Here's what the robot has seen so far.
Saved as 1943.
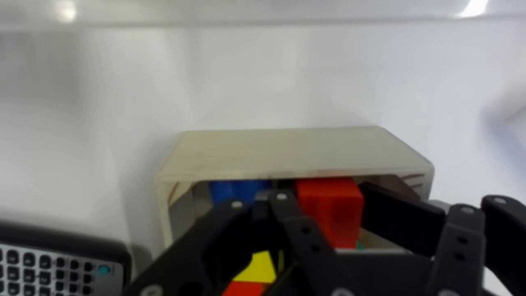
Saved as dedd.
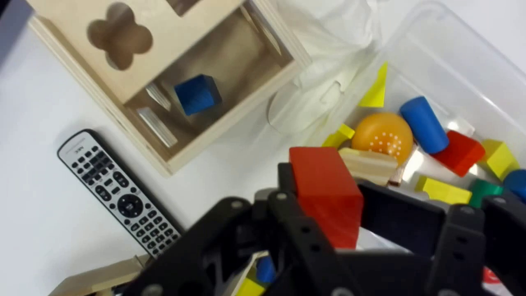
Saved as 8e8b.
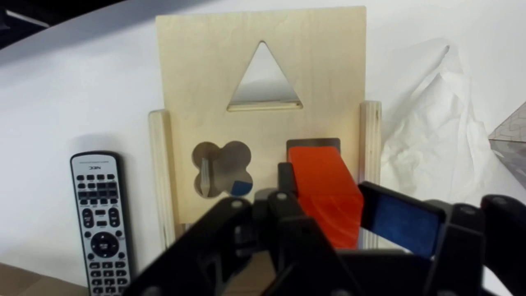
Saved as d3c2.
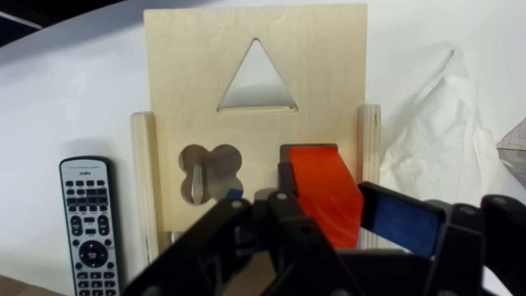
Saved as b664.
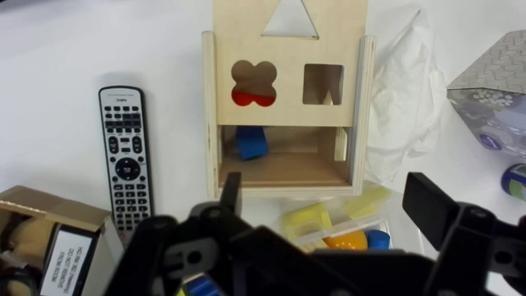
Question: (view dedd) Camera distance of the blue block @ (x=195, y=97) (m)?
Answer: Approximately 0.270 metres

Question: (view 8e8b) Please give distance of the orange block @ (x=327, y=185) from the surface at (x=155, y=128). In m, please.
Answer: Approximately 0.101 metres

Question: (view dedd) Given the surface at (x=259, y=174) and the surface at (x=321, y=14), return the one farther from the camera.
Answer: The surface at (x=259, y=174)

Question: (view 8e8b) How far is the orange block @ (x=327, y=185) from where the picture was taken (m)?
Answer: Approximately 0.143 metres

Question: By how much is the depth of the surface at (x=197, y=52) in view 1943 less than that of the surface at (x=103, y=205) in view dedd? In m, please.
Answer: 0.184 metres

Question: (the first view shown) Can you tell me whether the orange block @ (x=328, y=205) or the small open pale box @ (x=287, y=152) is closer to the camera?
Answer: The orange block

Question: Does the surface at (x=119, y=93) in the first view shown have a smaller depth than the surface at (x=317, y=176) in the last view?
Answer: Yes

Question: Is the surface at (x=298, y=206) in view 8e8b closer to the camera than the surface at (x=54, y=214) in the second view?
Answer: Yes

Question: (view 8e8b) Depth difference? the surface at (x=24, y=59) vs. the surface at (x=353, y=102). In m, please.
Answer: Approximately 0.137 metres

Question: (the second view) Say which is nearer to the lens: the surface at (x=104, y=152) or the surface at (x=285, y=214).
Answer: The surface at (x=285, y=214)

